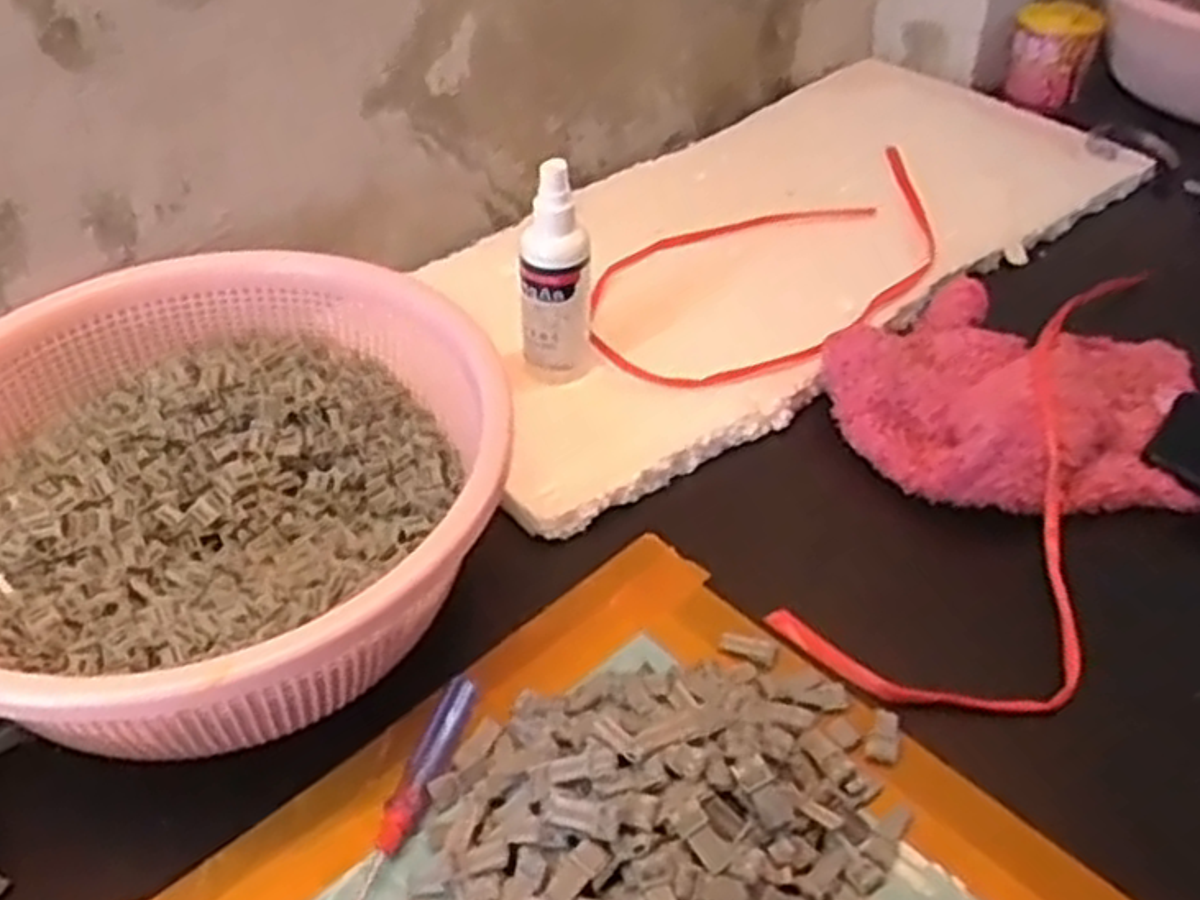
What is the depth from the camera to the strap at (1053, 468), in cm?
55.1
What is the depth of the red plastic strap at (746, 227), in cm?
68.9
